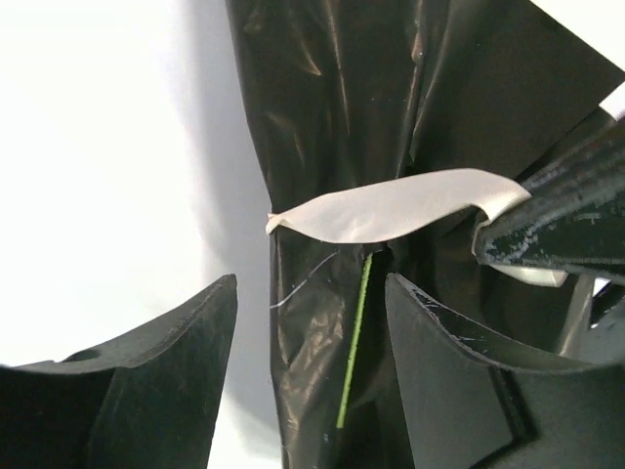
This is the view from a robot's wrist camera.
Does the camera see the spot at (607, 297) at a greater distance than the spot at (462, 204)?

Yes

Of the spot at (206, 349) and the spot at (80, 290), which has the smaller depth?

The spot at (206, 349)

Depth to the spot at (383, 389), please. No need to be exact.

Approx. 32 centimetres

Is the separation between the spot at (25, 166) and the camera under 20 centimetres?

No

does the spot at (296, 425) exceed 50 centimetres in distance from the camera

No

